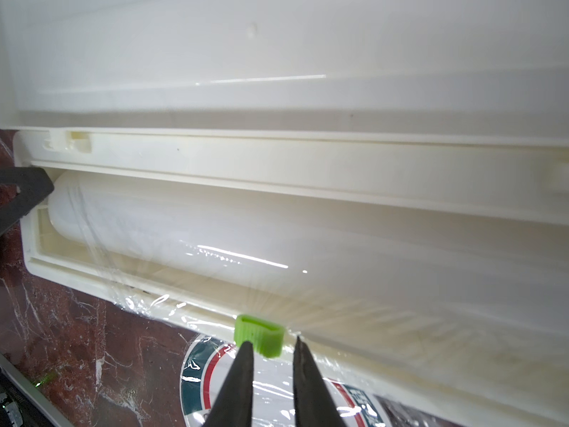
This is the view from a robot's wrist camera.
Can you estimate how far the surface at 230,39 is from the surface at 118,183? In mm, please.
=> roughly 83 mm
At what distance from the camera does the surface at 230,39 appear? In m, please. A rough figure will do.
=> roughly 0.08 m
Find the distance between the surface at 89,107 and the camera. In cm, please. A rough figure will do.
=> roughly 11 cm
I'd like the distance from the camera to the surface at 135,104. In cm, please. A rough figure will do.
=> roughly 9 cm
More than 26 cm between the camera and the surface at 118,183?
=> no
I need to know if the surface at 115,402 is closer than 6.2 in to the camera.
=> no
